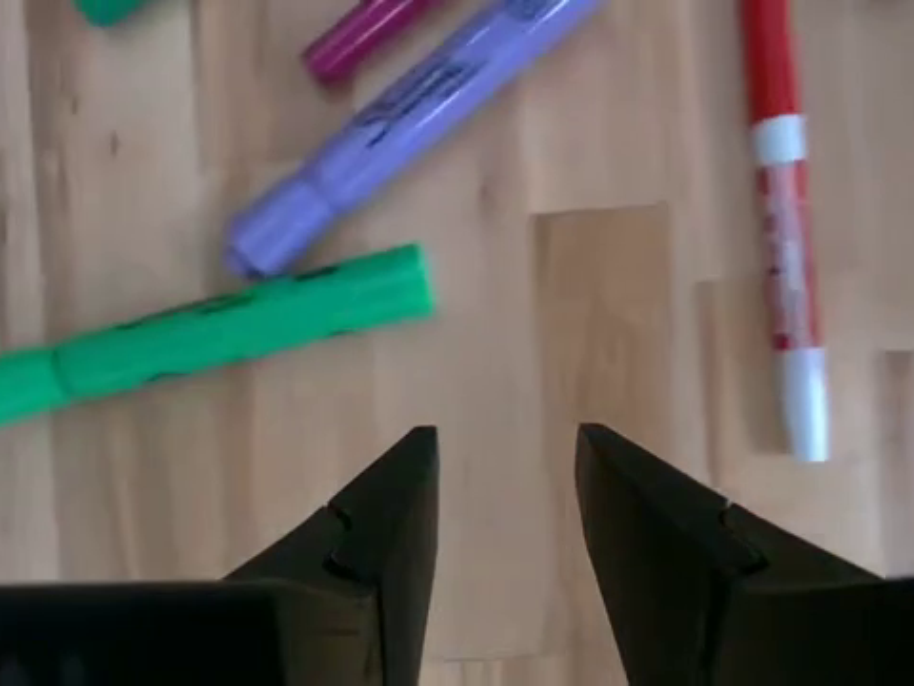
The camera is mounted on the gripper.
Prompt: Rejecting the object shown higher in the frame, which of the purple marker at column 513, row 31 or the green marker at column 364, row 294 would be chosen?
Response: The green marker.

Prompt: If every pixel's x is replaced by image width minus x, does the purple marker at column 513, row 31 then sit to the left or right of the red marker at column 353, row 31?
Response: Left.

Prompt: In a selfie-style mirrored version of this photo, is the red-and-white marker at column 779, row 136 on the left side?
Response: Yes.

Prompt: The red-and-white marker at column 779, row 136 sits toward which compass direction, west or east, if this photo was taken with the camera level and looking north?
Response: East.

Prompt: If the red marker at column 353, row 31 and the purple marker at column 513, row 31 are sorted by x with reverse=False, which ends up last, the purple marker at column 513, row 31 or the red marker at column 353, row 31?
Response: The purple marker.

